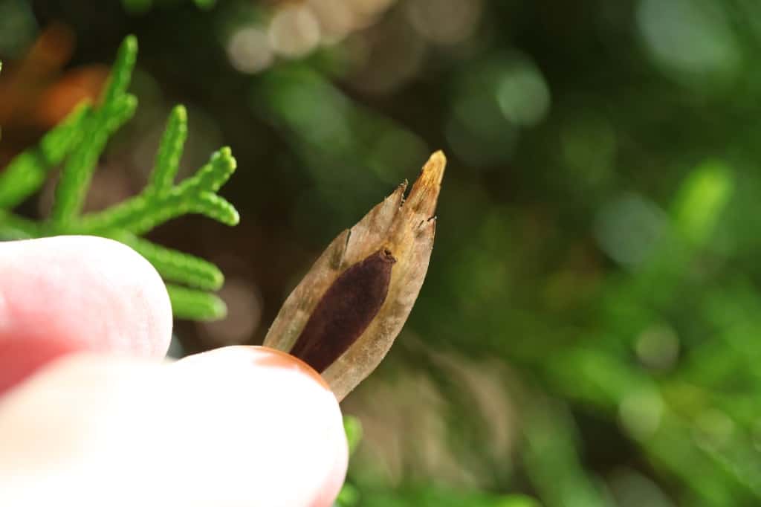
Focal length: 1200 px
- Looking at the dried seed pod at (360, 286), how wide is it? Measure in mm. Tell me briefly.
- Just about 7 millimetres.
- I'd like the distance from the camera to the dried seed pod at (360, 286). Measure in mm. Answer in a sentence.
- It's roughly 85 millimetres from the lens.
